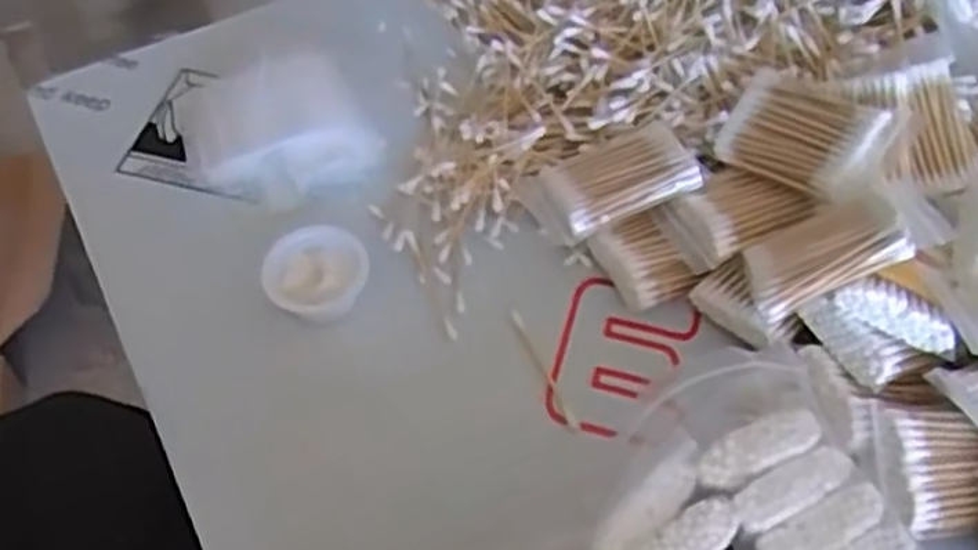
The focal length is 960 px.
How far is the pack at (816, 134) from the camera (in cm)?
50.5
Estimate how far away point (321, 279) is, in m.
0.493
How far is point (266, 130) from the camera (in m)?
0.566
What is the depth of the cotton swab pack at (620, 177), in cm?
52.9
